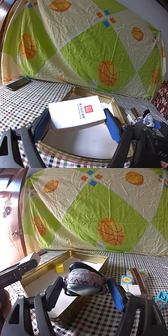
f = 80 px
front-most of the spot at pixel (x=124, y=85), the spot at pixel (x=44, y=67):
the spot at pixel (x=44, y=67)
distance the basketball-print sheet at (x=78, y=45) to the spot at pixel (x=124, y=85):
40 cm
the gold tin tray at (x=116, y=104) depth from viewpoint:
29 cm
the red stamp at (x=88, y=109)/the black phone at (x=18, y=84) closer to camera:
the red stamp
